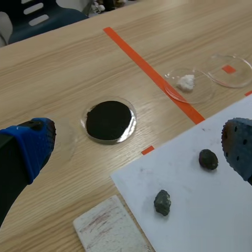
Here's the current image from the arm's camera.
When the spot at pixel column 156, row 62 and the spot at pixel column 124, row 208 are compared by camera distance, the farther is the spot at pixel column 156, row 62.
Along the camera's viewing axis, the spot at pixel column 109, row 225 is 9 inches out.
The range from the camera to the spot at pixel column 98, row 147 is 12 inches.
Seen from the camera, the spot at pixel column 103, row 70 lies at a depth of 16 inches.
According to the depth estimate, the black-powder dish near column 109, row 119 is 13 inches from the camera.
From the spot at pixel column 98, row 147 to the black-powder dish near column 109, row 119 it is 2 inches.
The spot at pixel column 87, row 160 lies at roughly 12 inches from the camera.
